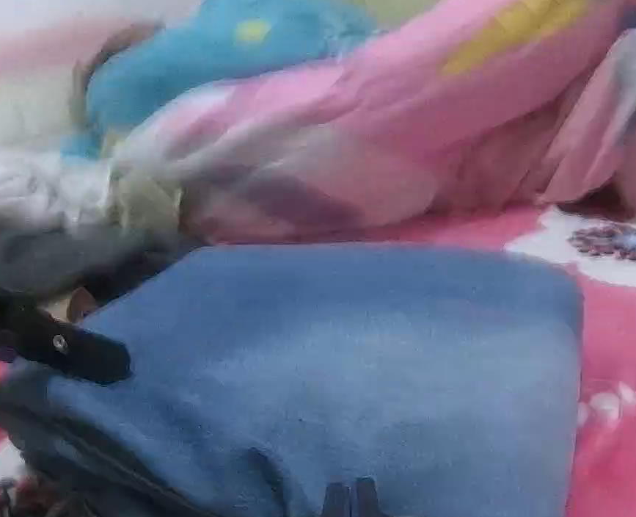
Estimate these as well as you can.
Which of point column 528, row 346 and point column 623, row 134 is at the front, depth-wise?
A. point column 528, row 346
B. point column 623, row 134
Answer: A
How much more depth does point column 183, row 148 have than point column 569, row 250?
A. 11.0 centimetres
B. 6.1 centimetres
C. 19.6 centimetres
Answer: C
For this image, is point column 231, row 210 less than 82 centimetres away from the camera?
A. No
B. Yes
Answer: B
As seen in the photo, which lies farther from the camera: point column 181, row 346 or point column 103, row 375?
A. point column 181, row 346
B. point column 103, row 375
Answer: A
